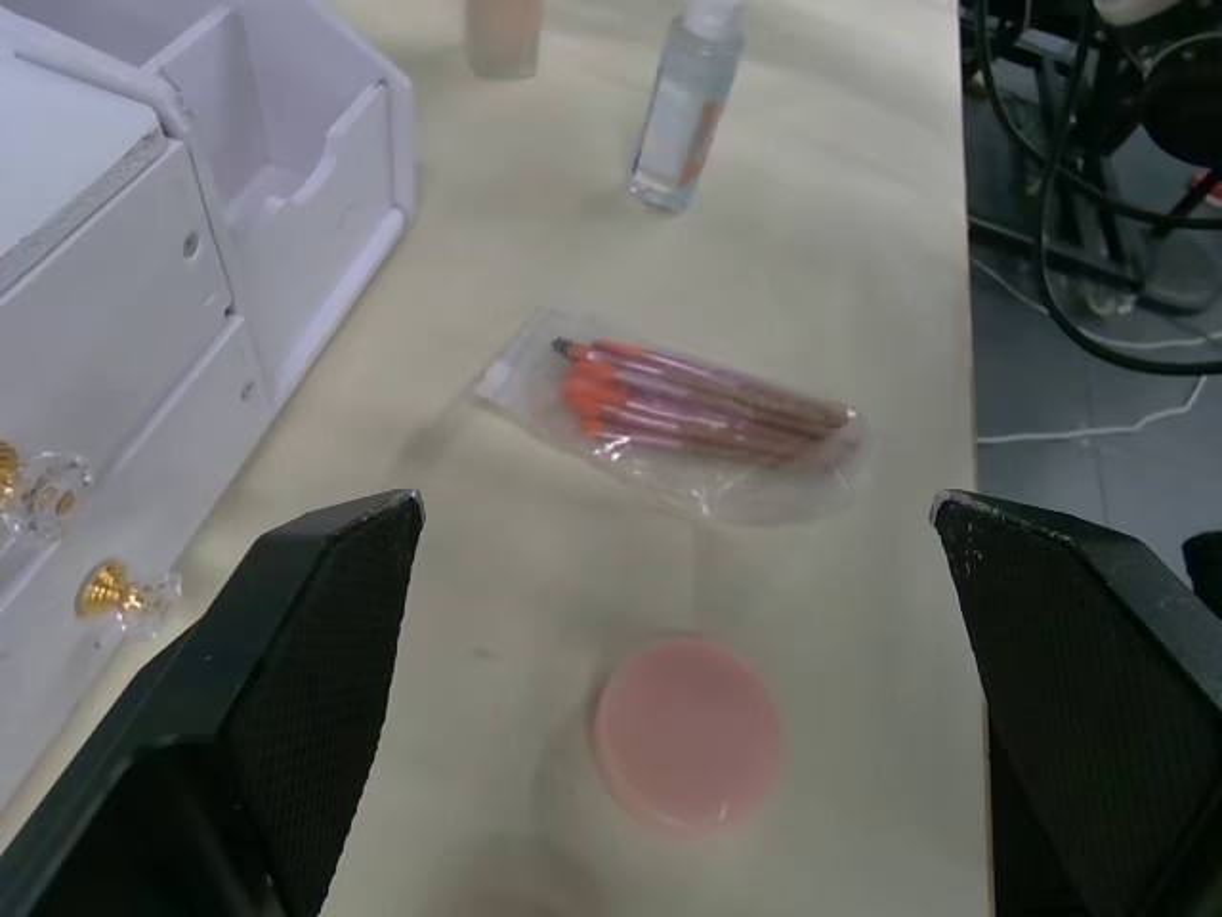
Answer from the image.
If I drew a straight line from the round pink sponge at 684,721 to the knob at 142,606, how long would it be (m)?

About 0.151 metres, straight-line.

